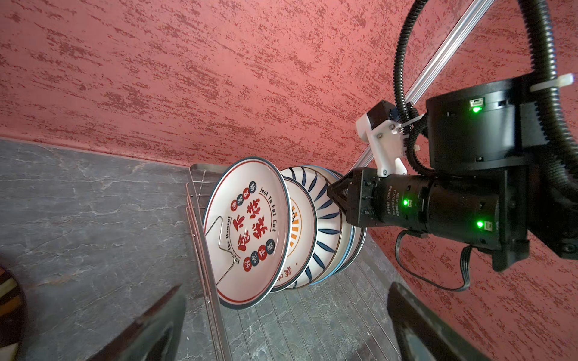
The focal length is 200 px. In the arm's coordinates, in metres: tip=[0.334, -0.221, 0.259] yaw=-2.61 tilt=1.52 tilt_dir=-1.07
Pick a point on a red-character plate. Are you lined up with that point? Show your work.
Red-character plate: pixel (250, 225)
Spot straight below the gripper: below the picture
Offset right in the picture ~ 0.010 m
Offset up in the picture ~ 0.179 m
Picture right, in the arm's axes = (cos(yaw), sin(yaw)) = (cos(-2.61), sin(-2.61)) = (-0.862, -0.507)
Picture up, in the arm's axes = (-sin(yaw), cos(yaw)) = (0.507, -0.862)
Move = offset right * picture right + offset up * picture up = 0.010 * (-0.862, -0.507) + 0.179 * (0.507, -0.862) = (0.082, -0.159) m
Target = tip + move = (0.334, -0.221) + (0.082, -0.159) = (0.416, -0.380) m
Distance to move = sqrt(0.082**2 + (-0.159)**2) = 0.179 m
Lined up (within 0.02 m)? 0.179 >= 0.02, so no
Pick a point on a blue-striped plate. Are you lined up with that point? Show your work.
Blue-striped plate: pixel (327, 200)
Spot straight below the gripper: below the picture
Offset right in the picture ~ 0.114 m
Offset up in the picture ~ 0.222 m
Picture right, in the arm's axes = (cos(yaw), sin(yaw)) = (cos(-2.61), sin(-2.61)) = (-0.862, -0.507)
Picture up, in the arm's axes = (-sin(yaw), cos(yaw)) = (0.507, -0.862)
Move = offset right * picture right + offset up * picture up = 0.114 * (-0.862, -0.507) + 0.222 * (0.507, -0.862) = (0.014, -0.249) m
Target = tip + move = (0.334, -0.221) + (0.014, -0.249) = (0.348, -0.470) m
Distance to move = sqrt(0.014**2 + (-0.249)**2) = 0.249 m
Lined up (within 0.02 m)? 0.249 >= 0.02, so no
